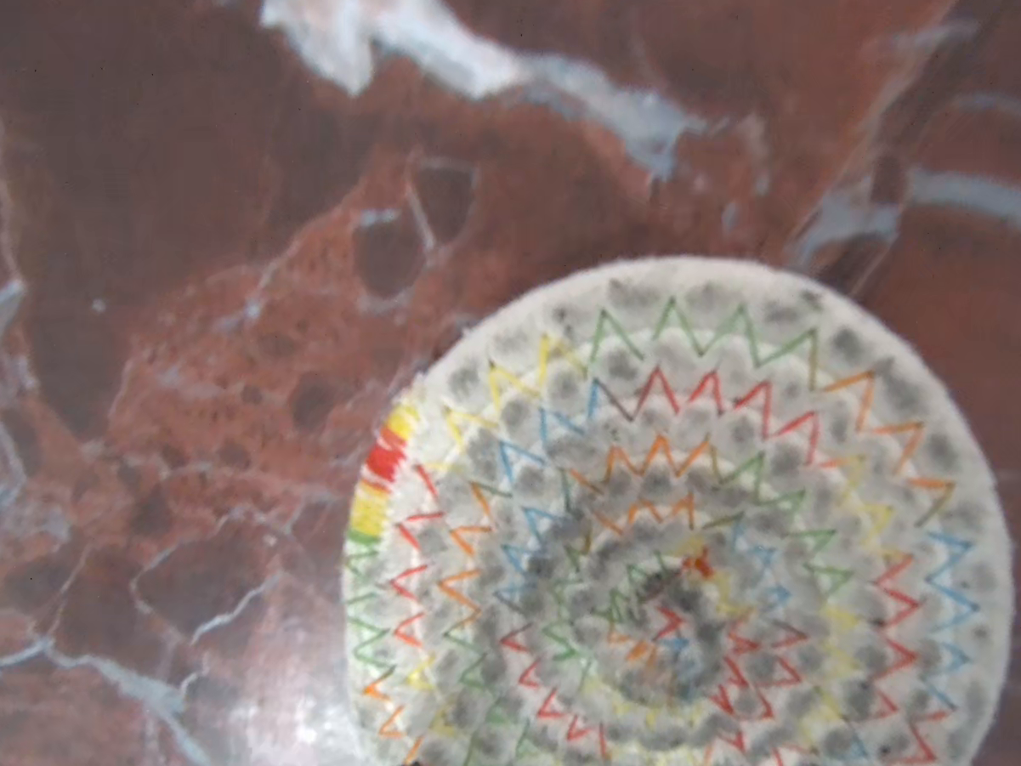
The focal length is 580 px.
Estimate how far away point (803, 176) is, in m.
0.080
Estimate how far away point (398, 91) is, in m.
0.082
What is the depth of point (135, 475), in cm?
9.9
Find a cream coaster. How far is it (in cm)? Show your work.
Pixel: (676, 570)
Edges: (344, 592), (1014, 592)
Apparent size = 1014 - 344 = 670 px
Real size: about 9.9 cm
Distance from the camera = focal length * real size / apparent size = 580 * 9.9 / 670 = 8.6 cm
